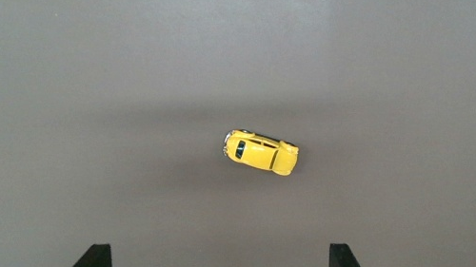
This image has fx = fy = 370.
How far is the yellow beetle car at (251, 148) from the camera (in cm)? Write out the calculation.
Physical size ≈ 10.7 cm
Opposite edges: (225, 141), (296, 162)
Size in the image = sqrt((296 - 225)^2 + (162 - 141)^2) = 74 px
Distance = focal length * physical size / size in the image = 370 * 10.7 / 74 = 53.5 cm
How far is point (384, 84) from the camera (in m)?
0.54
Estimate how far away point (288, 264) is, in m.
0.59
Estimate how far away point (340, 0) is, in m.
0.52
